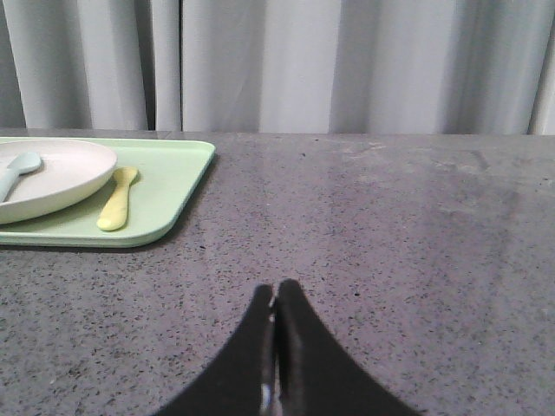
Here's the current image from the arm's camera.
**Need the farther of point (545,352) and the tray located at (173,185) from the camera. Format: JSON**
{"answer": "tray located at (173,185)"}

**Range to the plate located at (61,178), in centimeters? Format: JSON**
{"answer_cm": 45.2}

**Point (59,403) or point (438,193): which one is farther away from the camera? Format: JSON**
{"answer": "point (438,193)"}

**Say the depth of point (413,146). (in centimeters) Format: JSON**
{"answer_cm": 59.6}

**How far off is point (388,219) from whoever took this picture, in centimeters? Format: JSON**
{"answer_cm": 38.1}

